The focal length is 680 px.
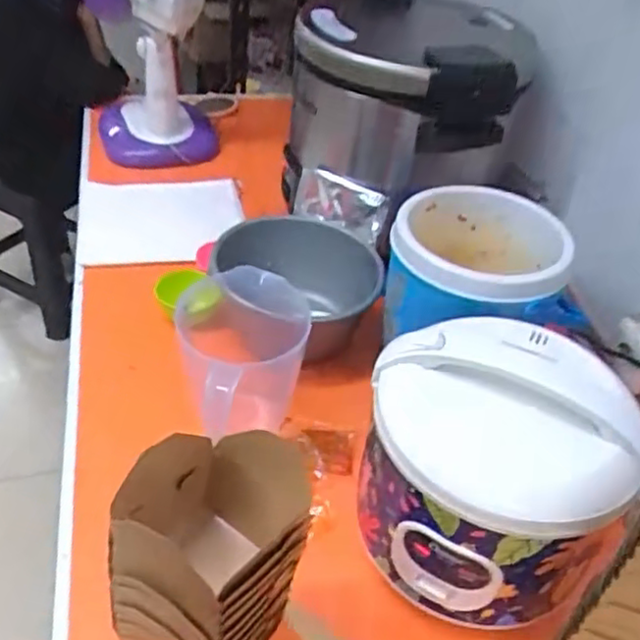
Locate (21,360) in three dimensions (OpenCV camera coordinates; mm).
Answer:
(-940, 128, 2136)

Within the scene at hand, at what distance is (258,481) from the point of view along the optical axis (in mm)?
557

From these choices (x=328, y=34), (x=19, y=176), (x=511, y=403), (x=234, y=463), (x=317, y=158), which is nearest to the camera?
(x=234, y=463)

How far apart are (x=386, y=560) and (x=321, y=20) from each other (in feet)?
2.31

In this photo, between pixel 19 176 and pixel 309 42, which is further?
pixel 19 176

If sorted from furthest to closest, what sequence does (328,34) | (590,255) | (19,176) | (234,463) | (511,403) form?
(19,176) > (590,255) > (328,34) > (511,403) > (234,463)

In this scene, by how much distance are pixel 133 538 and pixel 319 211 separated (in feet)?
2.24

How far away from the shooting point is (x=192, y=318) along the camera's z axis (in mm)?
928

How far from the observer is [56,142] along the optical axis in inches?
64.32

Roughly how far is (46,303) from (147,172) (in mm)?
908

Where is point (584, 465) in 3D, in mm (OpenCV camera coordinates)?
(235, 130, 604)

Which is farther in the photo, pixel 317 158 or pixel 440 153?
pixel 317 158

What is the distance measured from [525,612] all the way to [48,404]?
1.88 meters

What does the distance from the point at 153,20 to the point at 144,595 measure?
2.963 feet

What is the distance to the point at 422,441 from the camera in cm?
66.0

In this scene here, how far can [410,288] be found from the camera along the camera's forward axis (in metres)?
0.82

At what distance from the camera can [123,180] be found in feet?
4.18

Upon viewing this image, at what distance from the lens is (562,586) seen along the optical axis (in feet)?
2.06

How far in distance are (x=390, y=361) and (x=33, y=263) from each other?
1579 millimetres

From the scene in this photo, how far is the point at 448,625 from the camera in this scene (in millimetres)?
692

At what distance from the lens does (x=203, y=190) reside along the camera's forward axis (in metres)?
1.25

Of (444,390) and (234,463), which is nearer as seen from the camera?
(234,463)

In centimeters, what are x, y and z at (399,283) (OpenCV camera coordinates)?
(9.9, -4.6, 85.0)
